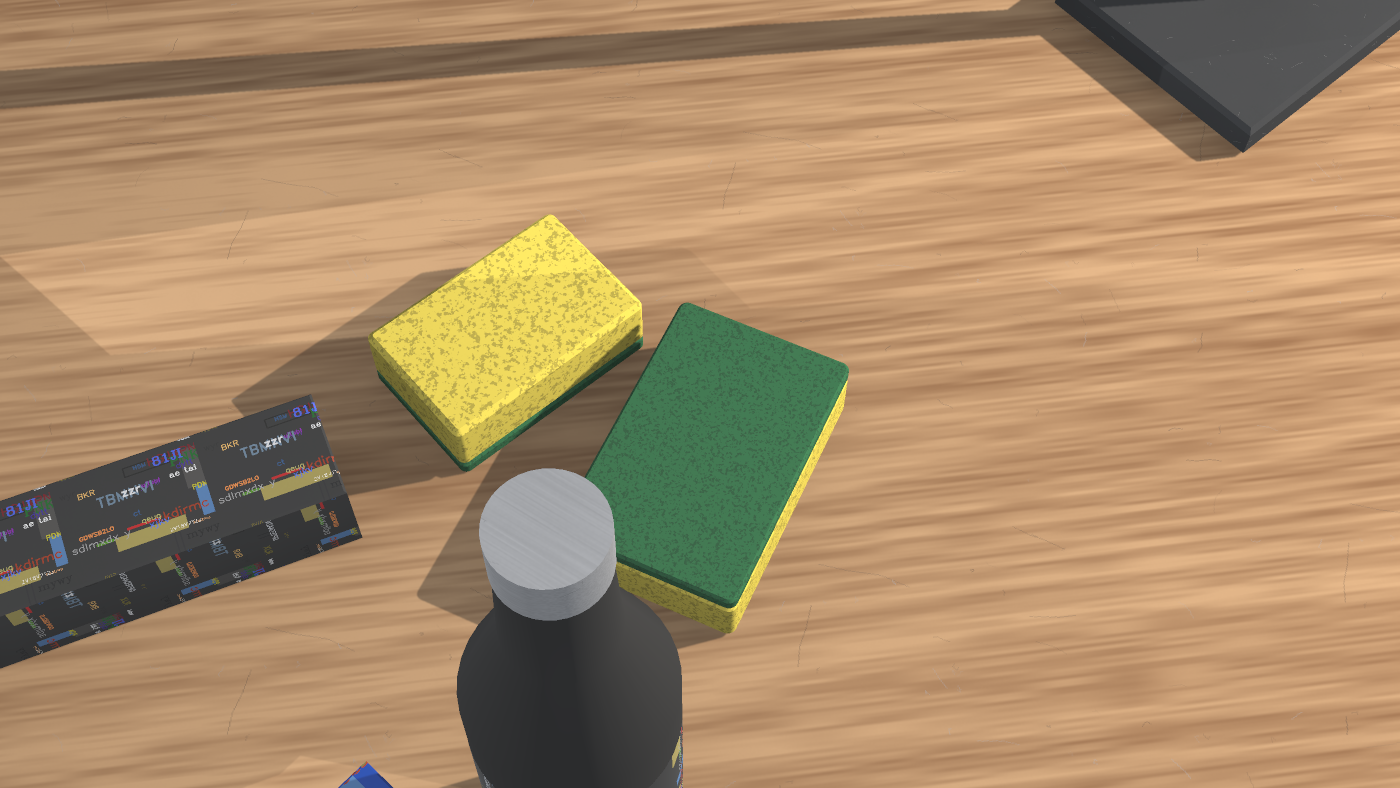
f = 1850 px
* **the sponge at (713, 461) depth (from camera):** 64.8 centimeters
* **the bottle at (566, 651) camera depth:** 43.4 centimeters
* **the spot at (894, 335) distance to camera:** 70.9 centimeters
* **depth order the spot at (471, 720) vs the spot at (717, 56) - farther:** The spot at (717, 56)
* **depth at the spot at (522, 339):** 67.2 centimeters
